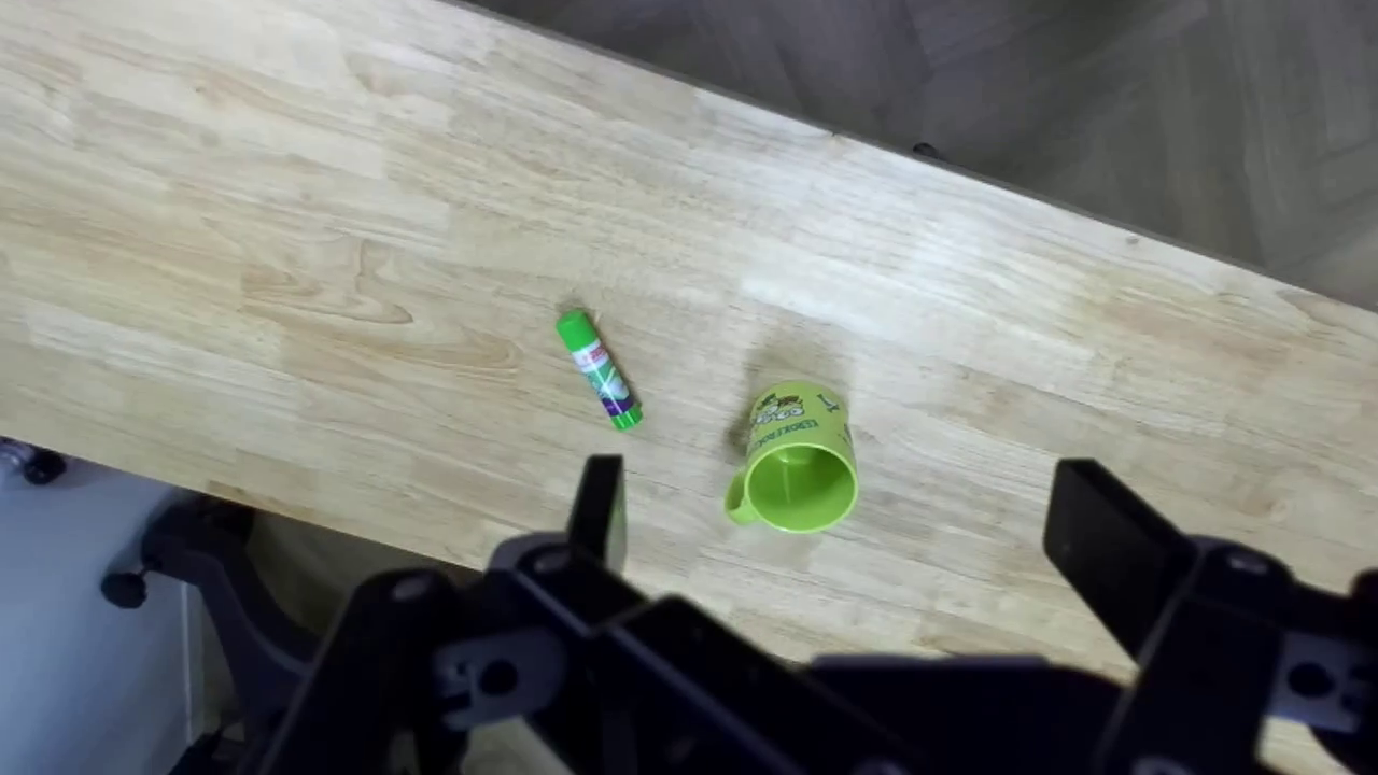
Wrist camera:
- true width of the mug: 88 millimetres
